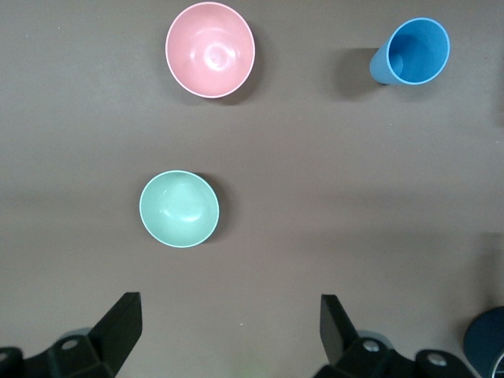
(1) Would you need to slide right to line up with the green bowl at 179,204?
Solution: no
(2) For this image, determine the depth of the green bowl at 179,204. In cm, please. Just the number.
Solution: 56.2
